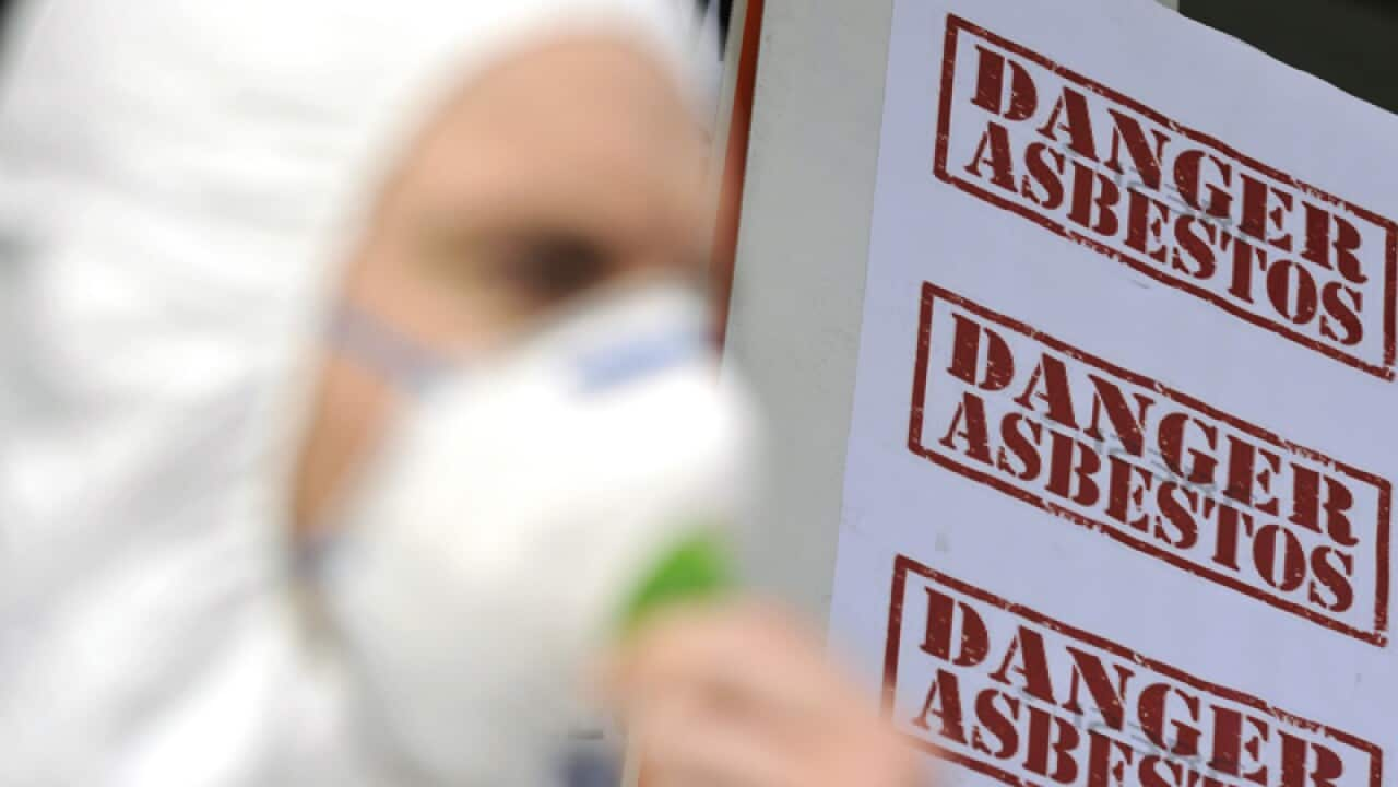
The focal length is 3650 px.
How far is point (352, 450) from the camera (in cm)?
92.4
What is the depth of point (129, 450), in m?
0.92
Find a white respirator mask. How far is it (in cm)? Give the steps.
Position in the image: (529, 523)
Edges: (382, 737), (688, 292)
Size in pixels = √((688 - 382)² + (737 - 292)²) = 540 px
Real size ≈ 13.5 cm
Depth = focal length × real size / size in pixels = 3650 × 13.5 / 540 = 91.2 cm
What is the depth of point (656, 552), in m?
0.92
